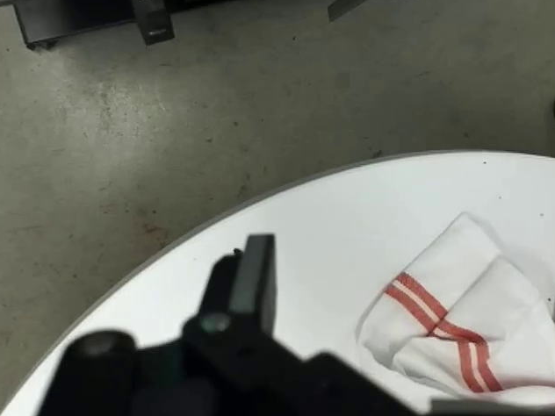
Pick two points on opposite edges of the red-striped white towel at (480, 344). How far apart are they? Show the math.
Actual span ≈ 11.0 cm
Endpoints: (436, 387), (537, 290)
Span in pixels = √((537 − 436)² + (387 − 290)²) = 140 px
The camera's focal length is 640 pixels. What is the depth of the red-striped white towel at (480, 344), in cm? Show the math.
Depth = focal length × actual span / span in pixels = 640 × 11.0 / 140 = 50.3 cm
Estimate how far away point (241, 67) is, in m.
1.218
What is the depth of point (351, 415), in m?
0.087
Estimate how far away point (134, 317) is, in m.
0.485
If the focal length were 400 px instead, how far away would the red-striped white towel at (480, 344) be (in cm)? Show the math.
Depth = focal length × actual span / span in pixels = 400 × 11.0 / 140 = 31.4 cm
